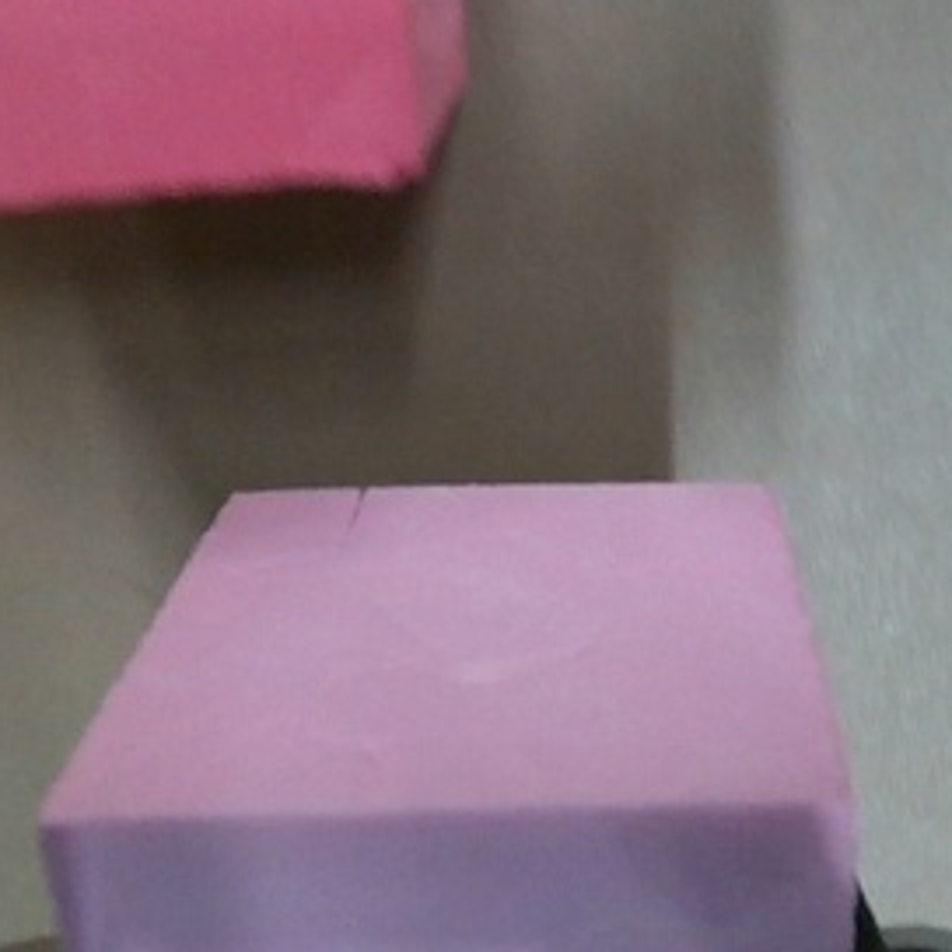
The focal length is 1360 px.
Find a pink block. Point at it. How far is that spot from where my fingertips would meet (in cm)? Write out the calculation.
Where the fingertips would meet: pixel (503, 838), depth ≈ 16.4 cm
Pink block: pixel (449, 831), depth ≈ 10.3 cm
Forward = object depth − fingertip depth = 10.3 − 16.4 = -6.1 cm
Right of the fingertips ≈ 0.0 cm
Down from the fingertips ≈ -2.3 cm
Straight-line distance = √(forward² + right² + down²) = √((-6.1)² + 0.0² + (-2.3)²) = 6.5 cm
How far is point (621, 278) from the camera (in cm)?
18.9
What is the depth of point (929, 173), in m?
0.18
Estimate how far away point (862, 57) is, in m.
0.18
